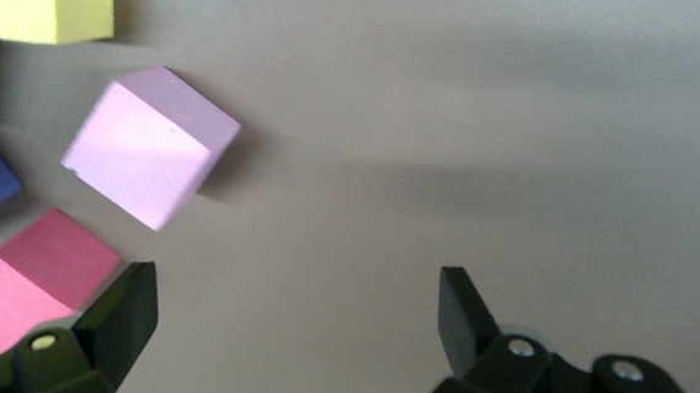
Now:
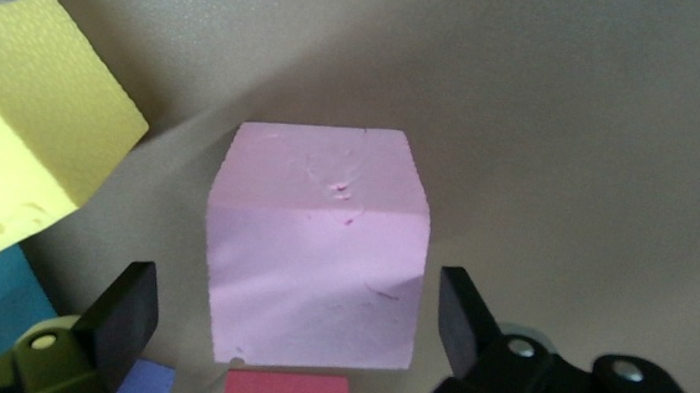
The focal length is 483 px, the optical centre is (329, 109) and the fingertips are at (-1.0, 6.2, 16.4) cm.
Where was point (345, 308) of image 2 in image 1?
[144, 174]
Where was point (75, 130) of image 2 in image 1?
[78, 10]
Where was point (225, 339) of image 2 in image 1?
[74, 154]
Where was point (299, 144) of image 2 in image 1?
[181, 92]
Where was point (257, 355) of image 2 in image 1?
[84, 173]
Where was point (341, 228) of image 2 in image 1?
[167, 131]
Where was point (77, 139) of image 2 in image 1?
[77, 15]
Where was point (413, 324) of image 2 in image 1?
[171, 205]
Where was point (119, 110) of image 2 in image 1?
[103, 16]
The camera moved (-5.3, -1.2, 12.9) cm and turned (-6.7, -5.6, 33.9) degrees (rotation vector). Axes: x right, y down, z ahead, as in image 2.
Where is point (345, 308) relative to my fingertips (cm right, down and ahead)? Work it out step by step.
Match in image 1: (144, 174)
Lens distortion: small
Corrected for the turn = (144, 174) rotated by (6.7, 5.6, -33.9) degrees = (245, 194)
Parallax in y = 194 − 308 = -114 px
Pixels from centre = 194 − 109 = 85 px
Depth = (focal length × move down − pixels from centre × move ahead) ÷ parallax = (483 × (-1.2) − 85 × 12.9) ÷ (-114) = (-579.6 − 1096.5) ÷ (-114) = -1676.1 ÷ (-114) = 14.7 cm
Right of the camera = (x − centre x) × depth ÷ focal length = (345 − 329) × 14.7 ÷ 483 = 0.5 cm
Down from the camera = (y − centre y) × depth ÷ focal length = (308 − 109) × 14.7 ÷ 483 = 6.1 cm
From the fingertips = (right, down, depth) − fingertips = (0.5, 6.1, 14.7) − (-1.0, 6.2, 16.4) = (1.5, -0.1, -1.7) cm
Would closing now pinch that exact spot? yes
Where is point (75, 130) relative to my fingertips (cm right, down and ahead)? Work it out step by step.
Match in image 1: (78, 10)
Lens distortion: small
Corrected for the turn = (78, 10) rotated by (6.7, 5.6, -33.9) degrees = (103, 99)
Parallax in y = 99 − 130 = -31 px
Pixels from centre = 99 − 109 = -10 px
Depth = (focal length × move down − pixels from centre × move ahead) ÷ parallax = (483 × (-1.2) − (-10) × 12.9) ÷ (-31) = (-579.6 − (-129)) ÷ (-31) = -450.6 ÷ (-31) = 14.5 cm
Right of the camera = (x − centre x) × depth ÷ focal length = (75 − 329) × 14.5 ÷ 483 = -7.6 cm
Down from the camera = (y − centre y) × depth ÷ focal length = (130 − 109) × 14.5 ÷ 483 = 0.6 cm
From the fingertips = (right, down, depth) − fingertips = (-7.6, 0.6, 14.5) − (-1.0, 6.2, 16.4) = (-6.6, -5.6, -1.9) cm
Would closing now pinch that exact spot? no
